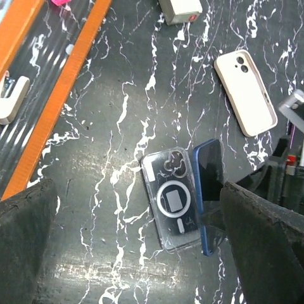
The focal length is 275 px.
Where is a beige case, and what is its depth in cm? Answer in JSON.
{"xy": [245, 92], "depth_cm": 48.6}
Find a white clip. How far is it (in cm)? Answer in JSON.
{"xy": [7, 99], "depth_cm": 33.0}
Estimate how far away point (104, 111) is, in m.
0.408
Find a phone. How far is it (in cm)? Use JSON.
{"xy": [208, 183], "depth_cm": 33.9}
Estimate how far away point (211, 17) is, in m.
0.496
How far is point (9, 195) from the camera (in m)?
0.332
